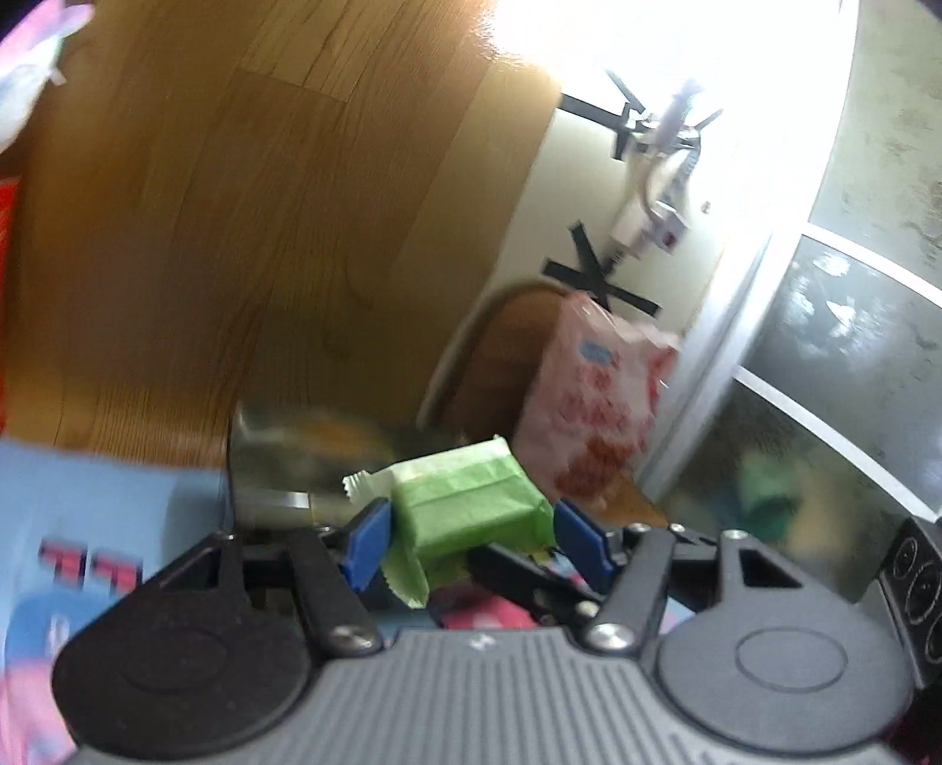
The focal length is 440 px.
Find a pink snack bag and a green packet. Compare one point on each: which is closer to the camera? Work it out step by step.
Pink snack bag: at (590, 405), depth: about 40.6 cm
Green packet: at (456, 500), depth: about 14.1 cm
Compare the depths: 14.1 < 40.6
Closer: green packet
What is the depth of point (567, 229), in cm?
41.3
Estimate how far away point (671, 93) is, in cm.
28.7
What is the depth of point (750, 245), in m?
0.550
